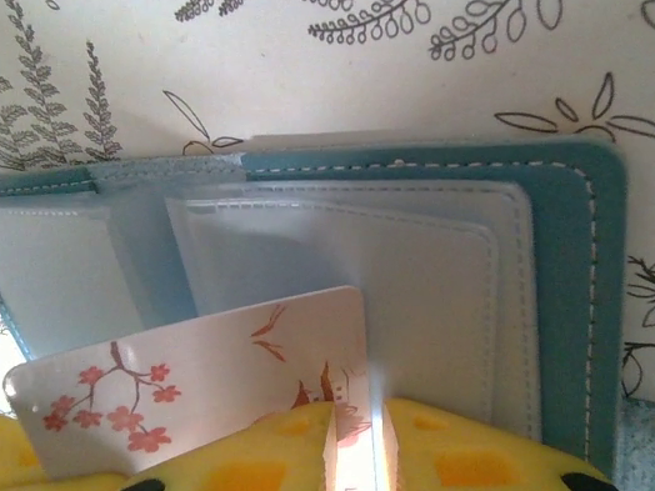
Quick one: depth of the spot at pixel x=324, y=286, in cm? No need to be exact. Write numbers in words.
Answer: eight centimetres
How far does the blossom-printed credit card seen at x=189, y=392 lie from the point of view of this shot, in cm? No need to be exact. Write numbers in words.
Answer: eight centimetres
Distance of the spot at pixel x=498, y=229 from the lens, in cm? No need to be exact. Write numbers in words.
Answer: six centimetres
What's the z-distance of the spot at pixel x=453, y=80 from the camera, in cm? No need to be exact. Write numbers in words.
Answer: six centimetres
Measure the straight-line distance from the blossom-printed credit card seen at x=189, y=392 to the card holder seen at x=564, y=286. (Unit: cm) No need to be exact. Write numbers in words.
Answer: six centimetres
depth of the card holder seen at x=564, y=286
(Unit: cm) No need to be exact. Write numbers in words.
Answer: six centimetres
